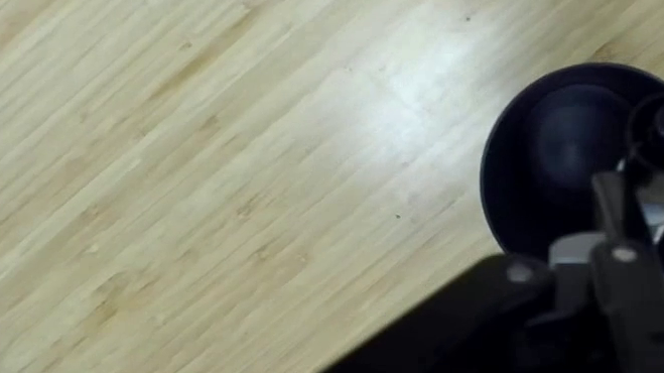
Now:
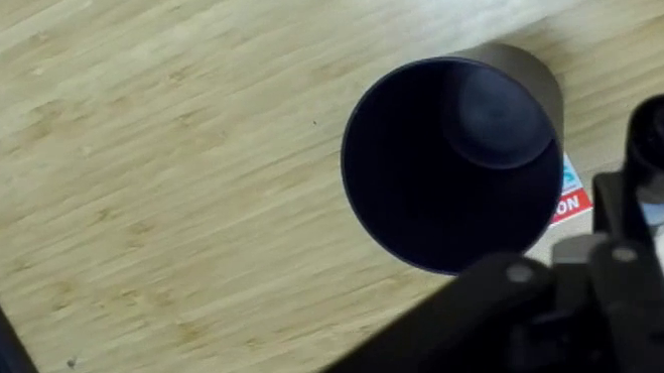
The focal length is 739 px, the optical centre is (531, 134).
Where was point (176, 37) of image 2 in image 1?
[237, 170]
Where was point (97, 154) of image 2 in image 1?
[172, 320]
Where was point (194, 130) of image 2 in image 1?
[273, 262]
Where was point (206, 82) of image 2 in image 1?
[276, 207]
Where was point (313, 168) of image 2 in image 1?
[407, 265]
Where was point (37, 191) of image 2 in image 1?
out of view
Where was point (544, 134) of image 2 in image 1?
hidden
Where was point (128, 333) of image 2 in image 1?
out of view
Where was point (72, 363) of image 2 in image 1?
out of view
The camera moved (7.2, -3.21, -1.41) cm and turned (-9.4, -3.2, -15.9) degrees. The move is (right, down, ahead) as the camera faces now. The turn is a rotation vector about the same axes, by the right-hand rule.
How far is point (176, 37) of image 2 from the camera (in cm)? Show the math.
Same point in image 1: (237, 170)
Lens distortion: small
Without the rotation = (237, 170) rotated by (9.4, 3.2, 15.9) degrees = (298, -26)
Disparity in x = 298 - 176 = 122 px
Pixels from centre = 298 - 531 = -233 px
Depth = (focal length * move right - pixels from centre * move ahead) / disparity = (739 * 7.2 - (-233) * (-1.41)) / 122 = (5320.8 - 328.53) / 122 = 4992.27 / 122 = 40.9 cm
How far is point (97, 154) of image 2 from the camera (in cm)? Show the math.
Same point in image 1: (172, 320)
Lens distortion: small
Without the rotation = (172, 320) rotated by (9.4, 3.2, 15.9) degrees = (208, 99)
Disparity in x = 208 - 97 = 111 px
Pixels from centre = 208 - 531 = -323 px
Depth = (focal length * move right - pixels from centre * move ahead) / disparity = (739 * 7.2 - (-323) * (-1.41)) / 111 = (5320.8 - 455.43) / 111 = 4865.37 / 111 = 43.8 cm
